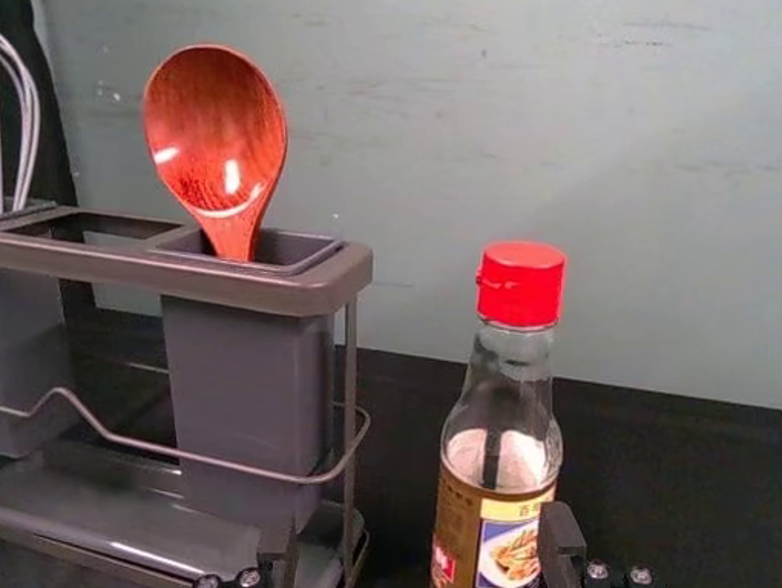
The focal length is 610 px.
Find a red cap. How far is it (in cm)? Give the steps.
Pixel: (522, 274)
Edge pixels: (477, 279), (562, 288)
Size in the image = √((562 - 477)² + (288 - 279)²) = 85 px
Physical size ≈ 2.9 cm
Depth = focal length · physical size / size in the image = 610 · 2.9 / 85 = 20.8 cm
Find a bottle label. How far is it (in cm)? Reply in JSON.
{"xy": [485, 542], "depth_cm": 22.6}
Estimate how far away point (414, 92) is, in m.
0.726
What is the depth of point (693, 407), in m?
0.443
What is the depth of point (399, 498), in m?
0.345
